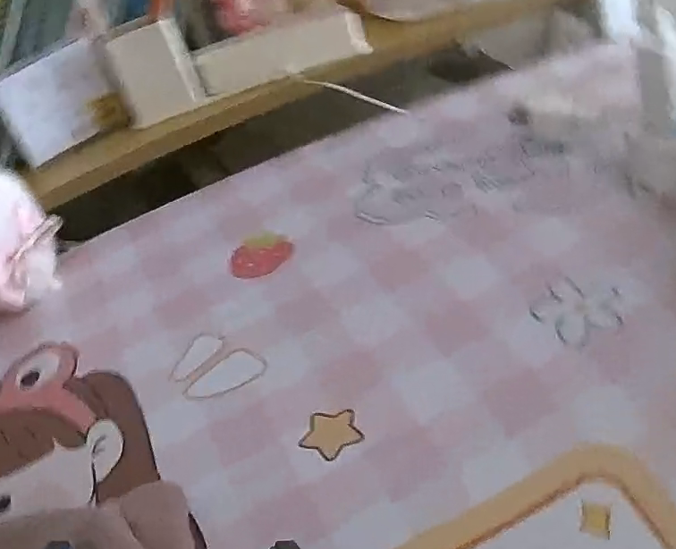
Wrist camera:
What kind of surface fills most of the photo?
A pink and white checked mat
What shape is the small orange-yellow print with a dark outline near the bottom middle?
A five-pointed star
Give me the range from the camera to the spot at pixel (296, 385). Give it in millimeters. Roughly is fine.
291 millimetres.
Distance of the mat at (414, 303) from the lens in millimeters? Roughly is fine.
316 millimetres.
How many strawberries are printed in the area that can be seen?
There is one strawberry.
